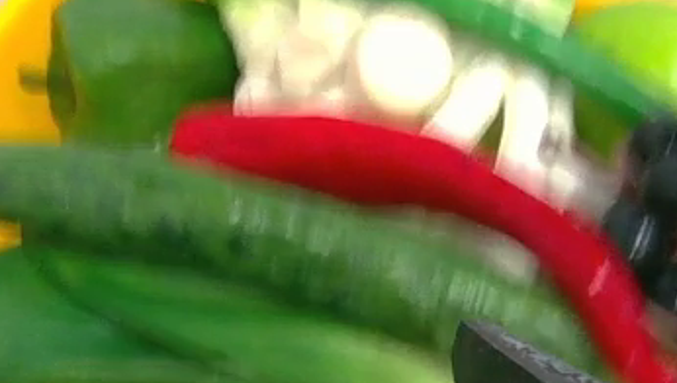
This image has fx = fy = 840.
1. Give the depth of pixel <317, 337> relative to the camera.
About 8.2 in from the camera.
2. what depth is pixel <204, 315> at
It's roughly 8.2 in from the lens.
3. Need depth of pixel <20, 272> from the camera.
Roughly 8.8 in from the viewpoint.
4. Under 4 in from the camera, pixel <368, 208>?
no
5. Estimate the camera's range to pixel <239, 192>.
I'd say 8.4 in.
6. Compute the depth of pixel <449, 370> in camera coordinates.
Looks like 8.5 in.
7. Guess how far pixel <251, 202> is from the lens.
Maybe 8.3 in.
